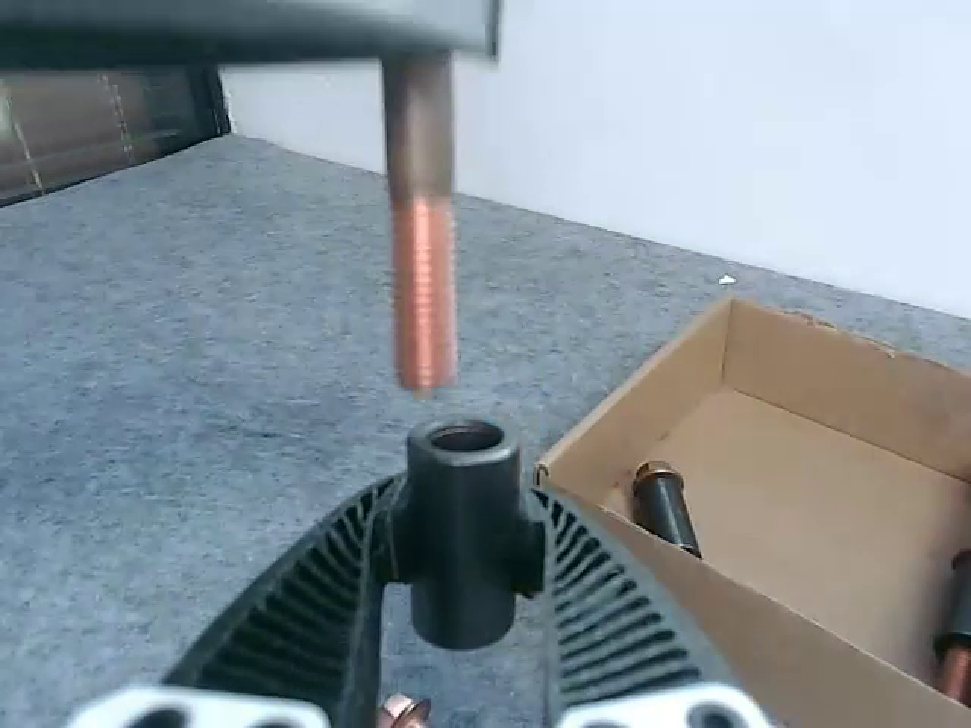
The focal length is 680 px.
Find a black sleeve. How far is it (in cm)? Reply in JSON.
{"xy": [458, 531], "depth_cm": 10.8}
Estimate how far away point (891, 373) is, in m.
0.289
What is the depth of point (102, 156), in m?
0.663
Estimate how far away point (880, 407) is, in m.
0.298
